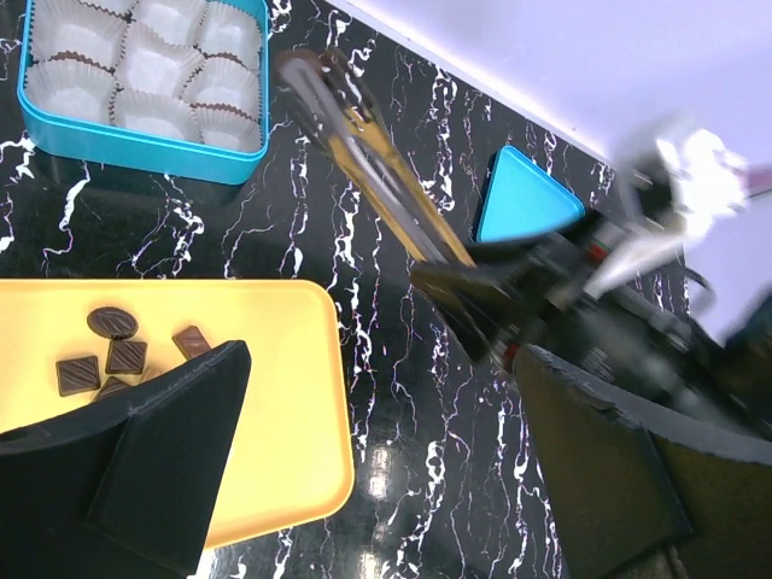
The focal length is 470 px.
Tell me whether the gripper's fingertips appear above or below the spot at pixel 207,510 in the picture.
In the picture, the gripper's fingertips are above the spot at pixel 207,510.
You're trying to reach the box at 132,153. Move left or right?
That's left.
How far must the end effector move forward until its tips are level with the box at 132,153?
263 mm or so.
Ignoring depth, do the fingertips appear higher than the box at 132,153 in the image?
No.
